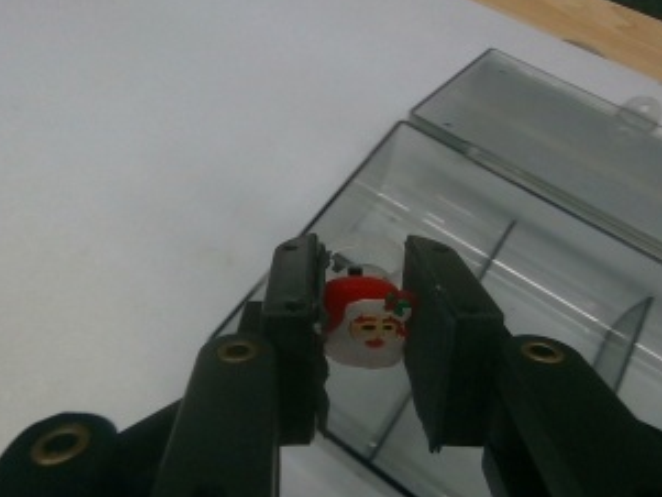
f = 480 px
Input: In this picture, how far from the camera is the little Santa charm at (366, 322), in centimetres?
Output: 8.6 centimetres
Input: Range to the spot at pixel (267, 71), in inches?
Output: 10.8 inches
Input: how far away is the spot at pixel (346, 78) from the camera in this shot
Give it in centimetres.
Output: 27.6 centimetres
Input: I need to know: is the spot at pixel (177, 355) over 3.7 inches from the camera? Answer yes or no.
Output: yes
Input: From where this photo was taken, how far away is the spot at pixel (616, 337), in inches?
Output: 7.7 inches
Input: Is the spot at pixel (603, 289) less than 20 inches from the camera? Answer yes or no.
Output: yes
